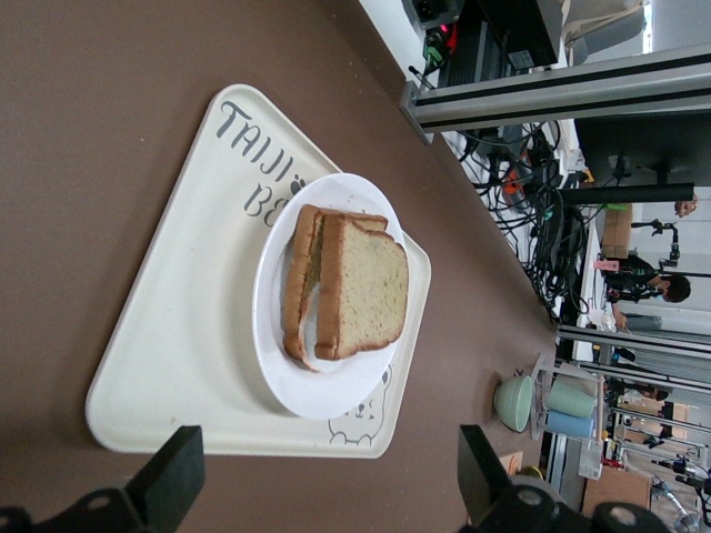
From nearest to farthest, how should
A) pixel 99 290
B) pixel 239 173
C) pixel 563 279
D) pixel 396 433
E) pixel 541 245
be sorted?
pixel 99 290
pixel 239 173
pixel 396 433
pixel 541 245
pixel 563 279

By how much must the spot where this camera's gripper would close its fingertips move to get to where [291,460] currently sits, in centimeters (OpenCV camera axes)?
(-5.4, 11.9, 24.6)

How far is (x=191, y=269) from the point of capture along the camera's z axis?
31.0 centimetres

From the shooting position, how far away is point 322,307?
34.3cm

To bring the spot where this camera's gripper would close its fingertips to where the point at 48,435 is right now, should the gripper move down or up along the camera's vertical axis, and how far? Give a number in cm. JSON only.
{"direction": "down", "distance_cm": 3.2}

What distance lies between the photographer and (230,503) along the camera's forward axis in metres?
0.351

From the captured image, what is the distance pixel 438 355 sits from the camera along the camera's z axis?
671mm

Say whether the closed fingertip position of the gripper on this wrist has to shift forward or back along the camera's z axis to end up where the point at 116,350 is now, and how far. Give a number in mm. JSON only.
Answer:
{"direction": "forward", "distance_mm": 104}

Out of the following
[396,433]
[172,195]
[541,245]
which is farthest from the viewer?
[541,245]

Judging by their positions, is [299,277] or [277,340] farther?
[277,340]

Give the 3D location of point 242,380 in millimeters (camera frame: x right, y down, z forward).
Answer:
(-96, 90, 354)

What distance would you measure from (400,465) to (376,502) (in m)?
0.065

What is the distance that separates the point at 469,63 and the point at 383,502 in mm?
606

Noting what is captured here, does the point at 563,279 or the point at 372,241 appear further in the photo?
the point at 563,279

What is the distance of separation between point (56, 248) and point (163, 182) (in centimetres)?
7.9

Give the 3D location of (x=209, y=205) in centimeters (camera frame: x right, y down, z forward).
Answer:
(-11.1, -4.8, 31.8)

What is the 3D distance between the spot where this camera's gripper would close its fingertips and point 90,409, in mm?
180

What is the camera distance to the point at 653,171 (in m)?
1.063

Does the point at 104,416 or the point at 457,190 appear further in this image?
the point at 457,190

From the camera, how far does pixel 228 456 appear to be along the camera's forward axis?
34.8 centimetres

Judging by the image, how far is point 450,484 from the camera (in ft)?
2.460

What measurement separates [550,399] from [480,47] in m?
0.963

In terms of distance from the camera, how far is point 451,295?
69.6cm

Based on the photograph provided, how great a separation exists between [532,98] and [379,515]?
20.74 inches

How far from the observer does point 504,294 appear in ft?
3.070

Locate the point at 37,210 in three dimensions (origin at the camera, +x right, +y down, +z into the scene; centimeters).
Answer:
(-17.5, -3.3, 23.2)

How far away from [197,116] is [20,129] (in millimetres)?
110
